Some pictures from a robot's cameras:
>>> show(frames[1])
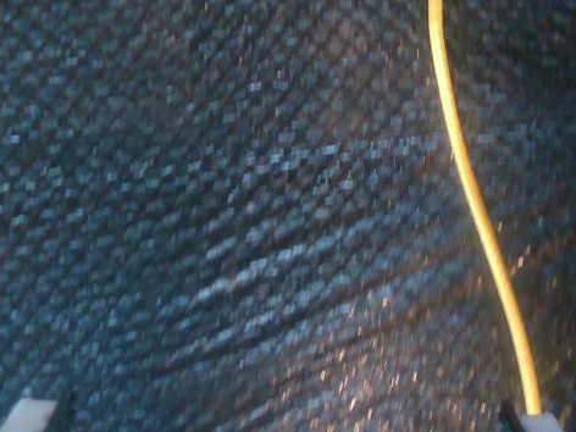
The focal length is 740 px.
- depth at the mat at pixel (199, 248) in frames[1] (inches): 14
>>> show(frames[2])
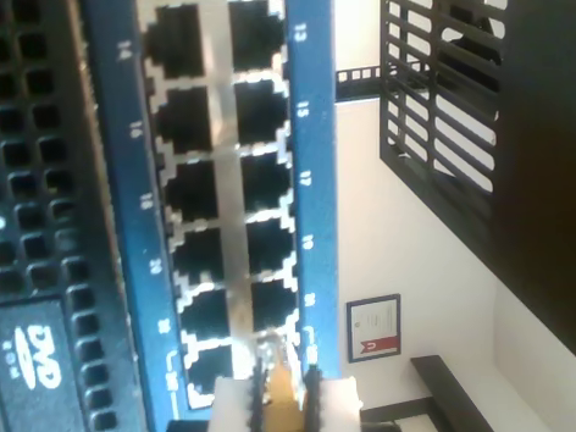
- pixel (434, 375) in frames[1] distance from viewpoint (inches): 14
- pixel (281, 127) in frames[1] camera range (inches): 14
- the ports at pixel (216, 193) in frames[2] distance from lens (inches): 6
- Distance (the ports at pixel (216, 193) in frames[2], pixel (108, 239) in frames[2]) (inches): 1
